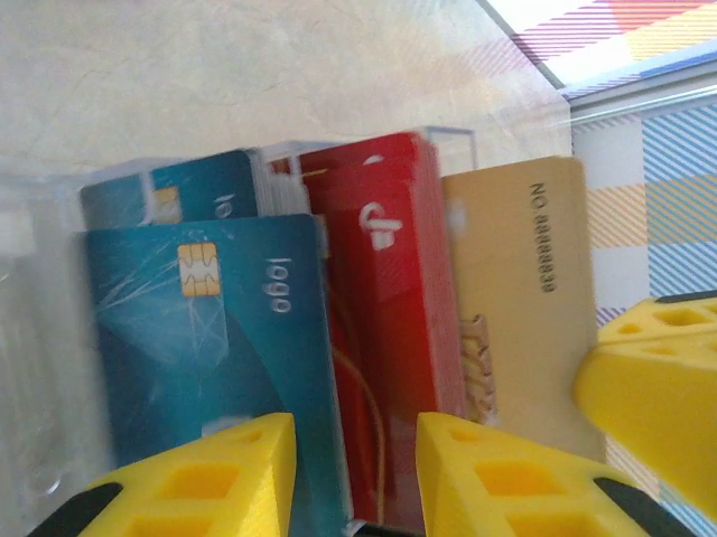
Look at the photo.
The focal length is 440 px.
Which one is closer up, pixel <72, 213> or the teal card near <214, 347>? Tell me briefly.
That would be the teal card near <214, 347>.

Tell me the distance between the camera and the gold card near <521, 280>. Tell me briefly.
10.2 cm.

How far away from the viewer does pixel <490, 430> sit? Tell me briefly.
About 7.9 cm.

